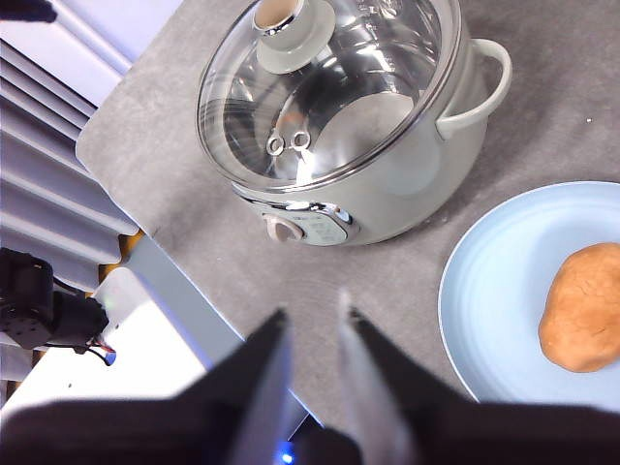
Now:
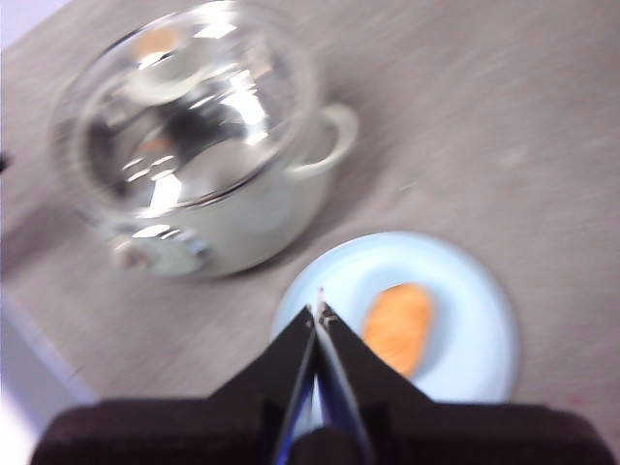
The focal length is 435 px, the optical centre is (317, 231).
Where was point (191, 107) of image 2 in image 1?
[324, 64]
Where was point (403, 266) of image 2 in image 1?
[592, 220]
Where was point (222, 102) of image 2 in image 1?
[358, 51]
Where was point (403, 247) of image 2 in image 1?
[591, 196]
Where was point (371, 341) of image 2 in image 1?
[560, 315]
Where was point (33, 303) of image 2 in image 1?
[205, 276]
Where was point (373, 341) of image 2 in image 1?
[562, 315]
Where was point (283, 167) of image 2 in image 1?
[434, 118]
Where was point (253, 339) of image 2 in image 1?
[412, 308]
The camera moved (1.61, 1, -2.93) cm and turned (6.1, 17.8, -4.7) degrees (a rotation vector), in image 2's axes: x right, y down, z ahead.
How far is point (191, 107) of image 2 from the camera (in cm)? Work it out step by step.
In image 1: (324, 64)
Lens distortion: small
Corrected for the turn = (324, 64) rotated by (-6.1, -17.8, 4.7) degrees = (199, 106)
Parallax in x = 199 − 191 = 8 px, too small to triangulate
Depth by eye ≈ 49.0 cm
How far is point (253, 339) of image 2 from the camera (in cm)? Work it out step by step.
In image 1: (412, 308)
Lens distortion: small
Corrected for the turn = (412, 308) rotated by (-6.1, -17.8, 4.7) degrees = (267, 358)
Parallax in y = 358 − 339 = 19 px
Pixels from centre = 358 − 231 = 127 px
Depth = (focal length × move down − pixels from centre × move ahead) ÷ parallax = (435 × 1 − 127 × (-2.93)) ÷ 19 = (435 − (-372.11)) ÷ 19 = 807.11 ÷ 19 = 42.5 cm
